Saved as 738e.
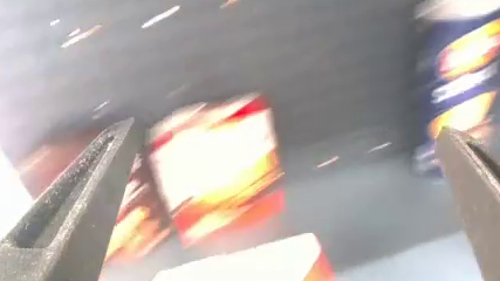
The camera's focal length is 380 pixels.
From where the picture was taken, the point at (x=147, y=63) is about 185 mm away.
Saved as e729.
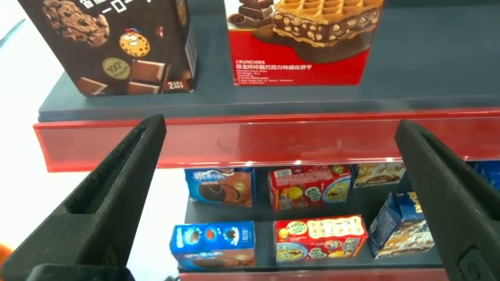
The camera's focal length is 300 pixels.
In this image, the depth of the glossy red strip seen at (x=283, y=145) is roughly 220 mm.
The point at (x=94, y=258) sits 74 mm from the camera.
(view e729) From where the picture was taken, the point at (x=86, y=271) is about 66 mm away.
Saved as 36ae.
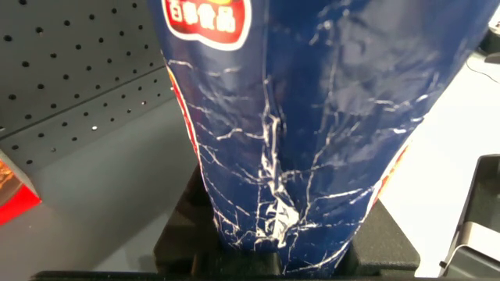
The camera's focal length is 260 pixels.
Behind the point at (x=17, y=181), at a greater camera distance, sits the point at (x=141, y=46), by 86 mm.
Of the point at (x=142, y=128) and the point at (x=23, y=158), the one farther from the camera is the point at (x=142, y=128).
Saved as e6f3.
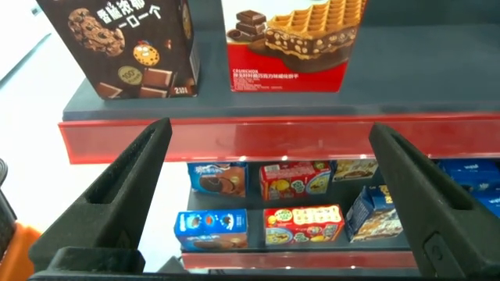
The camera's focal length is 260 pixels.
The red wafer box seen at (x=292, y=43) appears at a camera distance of 189 mm.
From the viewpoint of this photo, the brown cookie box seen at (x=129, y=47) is 188 mm away.
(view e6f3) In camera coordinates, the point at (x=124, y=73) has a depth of 206 mm.
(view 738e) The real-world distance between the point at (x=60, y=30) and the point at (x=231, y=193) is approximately 199 mm.
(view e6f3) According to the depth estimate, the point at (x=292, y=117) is 212 mm from the camera.
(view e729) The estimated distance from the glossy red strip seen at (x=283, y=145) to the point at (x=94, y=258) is 161 mm.
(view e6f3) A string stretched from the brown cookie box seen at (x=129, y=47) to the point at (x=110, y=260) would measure 167 mm.
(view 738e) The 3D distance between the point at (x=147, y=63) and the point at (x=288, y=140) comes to 111 mm.
